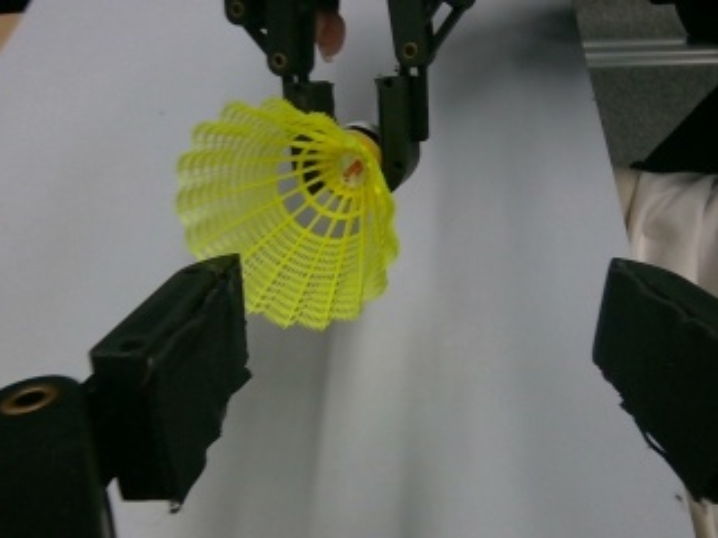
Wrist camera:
The real-world distance between the spot at (602,57) and the spot at (602,357) is approximately 1.538 meters.
Of the spot at (272,216) and the spot at (111,323), the one with the larger depth is the spot at (111,323).
Seen from the camera, the spot at (602,357) lies at a depth of 0.095 meters.
